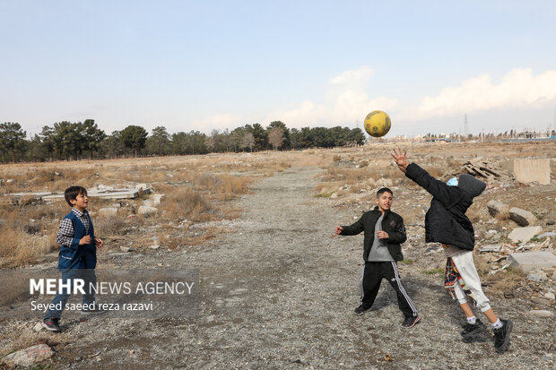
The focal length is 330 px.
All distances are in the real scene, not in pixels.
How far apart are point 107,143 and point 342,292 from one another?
82.7 metres

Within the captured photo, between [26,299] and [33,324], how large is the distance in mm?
1144

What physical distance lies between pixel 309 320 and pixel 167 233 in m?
6.19

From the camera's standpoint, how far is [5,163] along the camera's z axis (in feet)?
204

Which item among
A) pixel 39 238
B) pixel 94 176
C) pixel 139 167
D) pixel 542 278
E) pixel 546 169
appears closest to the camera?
pixel 542 278

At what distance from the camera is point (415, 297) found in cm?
477

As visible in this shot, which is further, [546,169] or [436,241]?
[546,169]

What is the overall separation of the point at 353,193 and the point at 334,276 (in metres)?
9.63

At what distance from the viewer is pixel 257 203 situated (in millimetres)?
14516

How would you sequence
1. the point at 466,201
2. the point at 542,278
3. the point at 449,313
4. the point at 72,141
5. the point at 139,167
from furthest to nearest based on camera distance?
the point at 72,141 → the point at 139,167 → the point at 542,278 → the point at 449,313 → the point at 466,201

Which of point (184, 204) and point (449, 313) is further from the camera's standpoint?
point (184, 204)

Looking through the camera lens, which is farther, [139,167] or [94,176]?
[139,167]

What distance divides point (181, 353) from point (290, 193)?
46.9 feet

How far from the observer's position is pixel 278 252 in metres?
7.48

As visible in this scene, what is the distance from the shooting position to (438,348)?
3393mm

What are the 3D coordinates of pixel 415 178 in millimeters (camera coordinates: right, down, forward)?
(1412, -64, 3338)

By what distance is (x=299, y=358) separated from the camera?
10.8 feet

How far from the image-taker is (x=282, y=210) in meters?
12.9

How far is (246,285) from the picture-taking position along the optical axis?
5.51 m

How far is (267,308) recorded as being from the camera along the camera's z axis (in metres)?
4.56

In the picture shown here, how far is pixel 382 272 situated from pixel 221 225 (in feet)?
23.4

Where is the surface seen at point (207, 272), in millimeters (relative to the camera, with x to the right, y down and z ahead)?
(-1342, 1676, 6203)

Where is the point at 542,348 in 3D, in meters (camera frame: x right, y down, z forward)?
(2.70, 1.67, 3.33)
